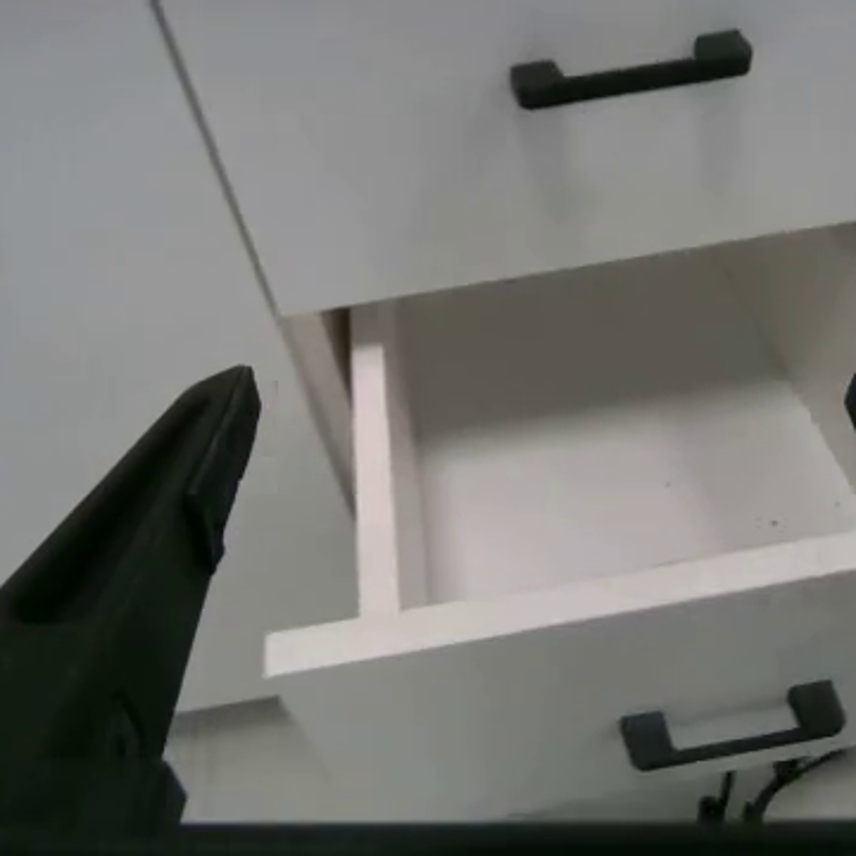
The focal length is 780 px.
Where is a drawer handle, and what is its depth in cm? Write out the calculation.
Location: (721, 48)
Edge pixels: (512, 89), (749, 50)
Span in the image = √((749 - 512)² + (89 - 50)²) = 240 px
Physical span ≈ 10.5 cm
Depth = focal length × physical span / span in the image = 780 × 10.5 / 240 = 34.1 cm
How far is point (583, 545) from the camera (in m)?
0.515
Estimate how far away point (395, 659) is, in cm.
29.6
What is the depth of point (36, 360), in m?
0.415
